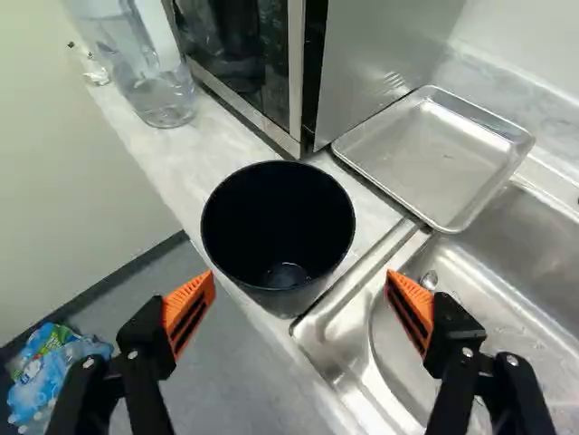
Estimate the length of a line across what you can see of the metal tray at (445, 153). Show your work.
Physical size ~ 24.2 cm
Edges: (385, 109), (496, 191)
Apparent size = sqrt((496 - 385)**2 + (191 - 109)**2) = 138 px
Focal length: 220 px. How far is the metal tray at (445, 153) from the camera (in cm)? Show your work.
Distance = focal length * physical size / apparent size = 220 * 24.2 / 138 = 38.6 cm
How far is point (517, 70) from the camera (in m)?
0.377
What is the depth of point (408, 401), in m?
0.236
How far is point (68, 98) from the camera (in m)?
0.585
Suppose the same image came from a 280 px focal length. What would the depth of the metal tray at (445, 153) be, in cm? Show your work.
Distance = focal length * physical size / apparent size = 280 * 24.2 / 138 = 49.1 cm
